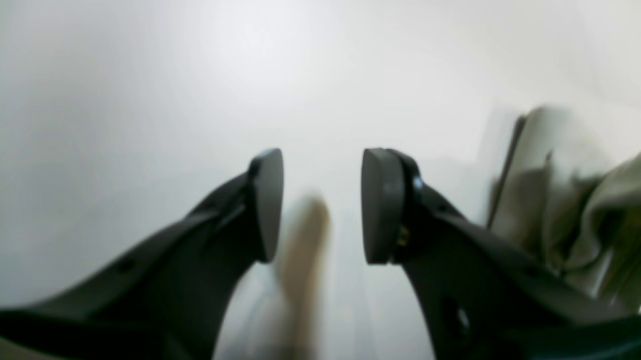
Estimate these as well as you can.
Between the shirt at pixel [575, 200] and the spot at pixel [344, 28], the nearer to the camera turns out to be the spot at pixel [344, 28].
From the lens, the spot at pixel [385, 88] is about 17 cm away.
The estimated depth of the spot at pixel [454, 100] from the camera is 20 cm.
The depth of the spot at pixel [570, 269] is 19 cm.
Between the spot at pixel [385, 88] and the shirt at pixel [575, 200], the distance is 16 cm.
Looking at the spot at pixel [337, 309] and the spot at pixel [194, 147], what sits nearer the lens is the spot at pixel [194, 147].
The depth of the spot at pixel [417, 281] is 9 cm.
